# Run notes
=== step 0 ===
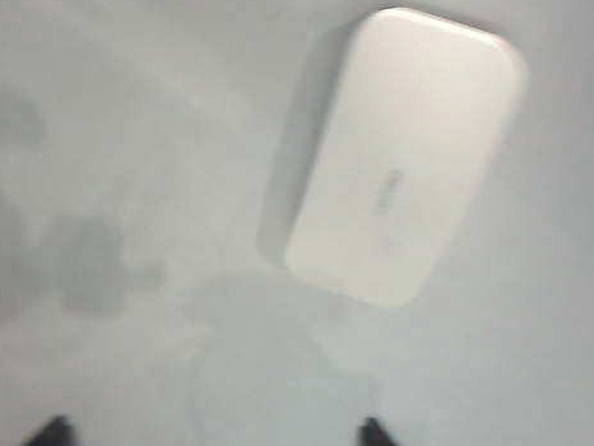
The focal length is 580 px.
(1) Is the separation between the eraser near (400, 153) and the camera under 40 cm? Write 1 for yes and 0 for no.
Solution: 1
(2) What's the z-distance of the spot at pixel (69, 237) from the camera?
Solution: 30.8 cm
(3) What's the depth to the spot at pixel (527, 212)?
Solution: 26.4 cm
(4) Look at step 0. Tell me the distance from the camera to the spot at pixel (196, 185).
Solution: 27.9 cm
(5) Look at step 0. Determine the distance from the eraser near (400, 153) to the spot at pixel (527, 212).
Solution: 6.5 cm
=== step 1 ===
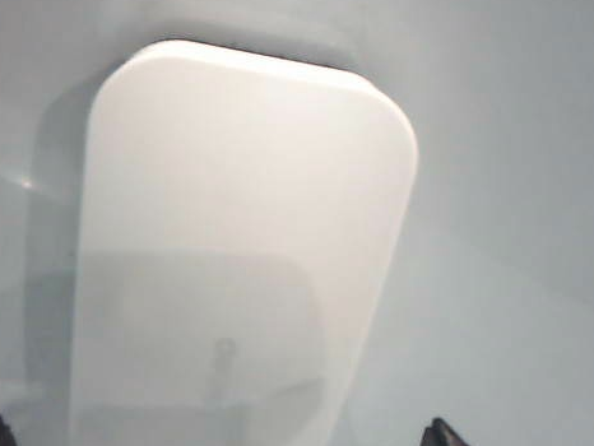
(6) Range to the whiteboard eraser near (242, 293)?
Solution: 12.5 cm
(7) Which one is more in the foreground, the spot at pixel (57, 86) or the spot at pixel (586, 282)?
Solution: the spot at pixel (57, 86)
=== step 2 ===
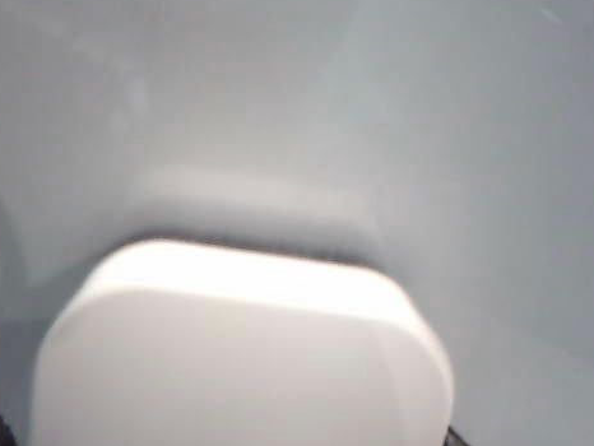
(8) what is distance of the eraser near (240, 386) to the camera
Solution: 7.6 cm
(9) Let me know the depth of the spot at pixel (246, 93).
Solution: 9.4 cm
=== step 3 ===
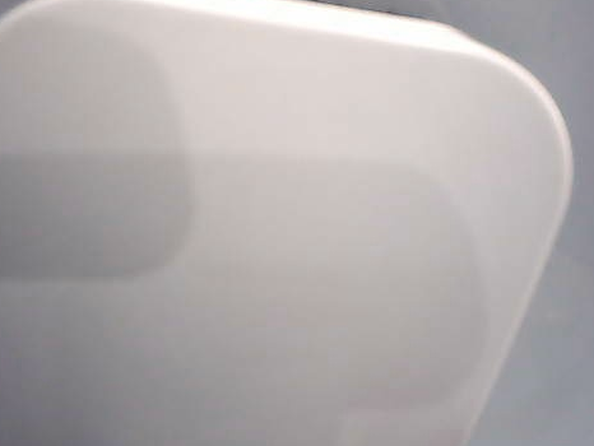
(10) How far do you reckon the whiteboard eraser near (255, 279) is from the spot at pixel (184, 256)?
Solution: 0.9 cm
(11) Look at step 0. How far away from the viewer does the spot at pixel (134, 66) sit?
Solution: 24.9 cm
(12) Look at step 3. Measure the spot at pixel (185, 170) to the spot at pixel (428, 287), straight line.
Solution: 3.3 cm
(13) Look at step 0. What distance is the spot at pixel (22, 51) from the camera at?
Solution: 25.1 cm
